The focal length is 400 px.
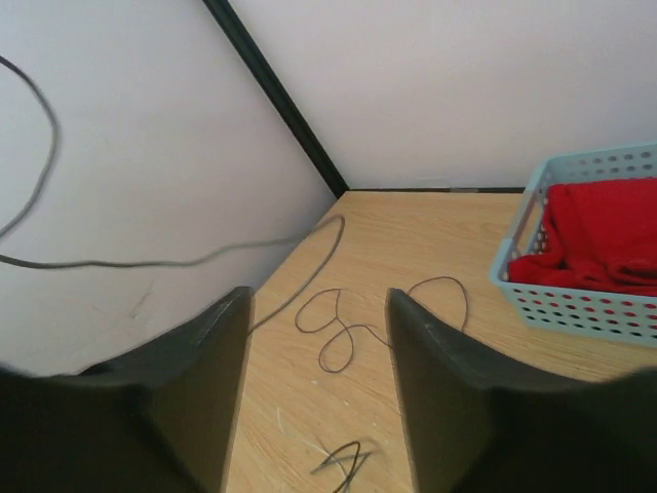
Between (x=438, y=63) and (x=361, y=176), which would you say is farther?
(x=361, y=176)

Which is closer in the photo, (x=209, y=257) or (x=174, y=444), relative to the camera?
(x=174, y=444)

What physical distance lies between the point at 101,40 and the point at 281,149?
37.4 centimetres

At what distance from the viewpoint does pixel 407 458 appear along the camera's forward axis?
1.321ft

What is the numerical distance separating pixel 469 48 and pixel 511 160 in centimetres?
18.0

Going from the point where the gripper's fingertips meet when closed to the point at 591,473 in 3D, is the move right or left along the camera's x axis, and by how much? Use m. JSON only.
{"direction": "right", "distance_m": 0.031}

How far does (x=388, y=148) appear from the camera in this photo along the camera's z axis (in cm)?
76.4

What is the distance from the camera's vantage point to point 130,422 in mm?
62

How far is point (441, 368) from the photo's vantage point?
0.080m

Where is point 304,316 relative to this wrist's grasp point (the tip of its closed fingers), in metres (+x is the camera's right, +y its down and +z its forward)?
(-0.038, 0.094, 0.516)

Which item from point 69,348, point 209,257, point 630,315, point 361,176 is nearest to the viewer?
point 630,315

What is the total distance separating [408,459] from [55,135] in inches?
26.70

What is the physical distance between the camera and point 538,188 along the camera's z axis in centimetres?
47.2

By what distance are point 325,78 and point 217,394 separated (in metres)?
0.721

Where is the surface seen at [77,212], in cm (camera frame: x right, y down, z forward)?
(-41.6, -6.0, 65.5)

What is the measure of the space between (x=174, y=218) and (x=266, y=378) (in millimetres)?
353

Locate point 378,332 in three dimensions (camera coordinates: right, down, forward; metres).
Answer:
(0.064, 0.113, 0.549)

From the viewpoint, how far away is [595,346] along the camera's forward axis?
38.0 centimetres

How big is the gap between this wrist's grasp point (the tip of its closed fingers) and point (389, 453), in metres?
0.338

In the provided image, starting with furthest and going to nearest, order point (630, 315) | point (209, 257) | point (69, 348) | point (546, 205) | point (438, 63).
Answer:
point (209, 257) → point (69, 348) → point (438, 63) → point (546, 205) → point (630, 315)

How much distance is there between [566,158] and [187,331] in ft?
1.681

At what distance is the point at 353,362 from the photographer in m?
0.535

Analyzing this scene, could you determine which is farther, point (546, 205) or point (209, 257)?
point (209, 257)

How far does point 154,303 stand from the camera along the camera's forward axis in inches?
29.42

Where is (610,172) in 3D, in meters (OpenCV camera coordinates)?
(0.322, -0.089, 0.460)

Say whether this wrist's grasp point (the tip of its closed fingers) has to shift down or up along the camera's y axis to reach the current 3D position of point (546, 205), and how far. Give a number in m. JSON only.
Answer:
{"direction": "up", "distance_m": 0.069}

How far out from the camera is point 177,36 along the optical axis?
71.9cm
